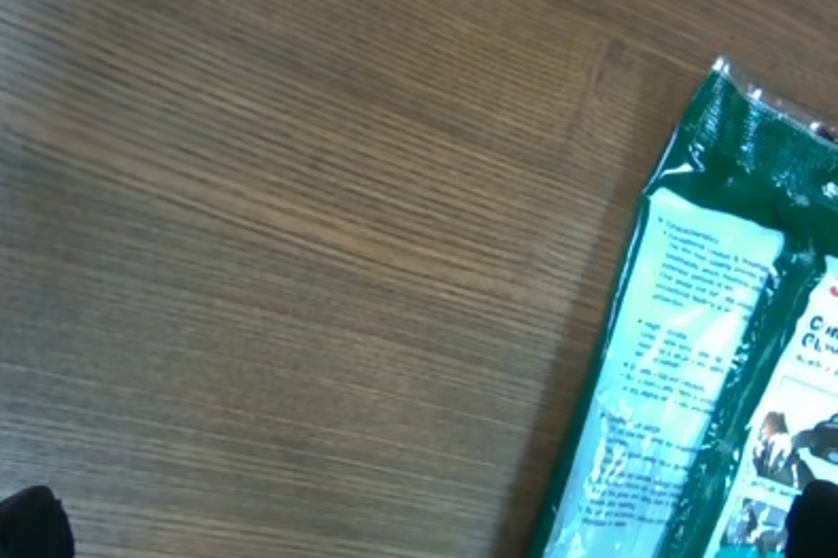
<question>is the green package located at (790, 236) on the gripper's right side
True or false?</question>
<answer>true</answer>
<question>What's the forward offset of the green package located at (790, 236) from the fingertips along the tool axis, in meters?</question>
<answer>Looks like 0.154 meters.</answer>
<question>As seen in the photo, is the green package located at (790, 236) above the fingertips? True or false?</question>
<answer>True.</answer>
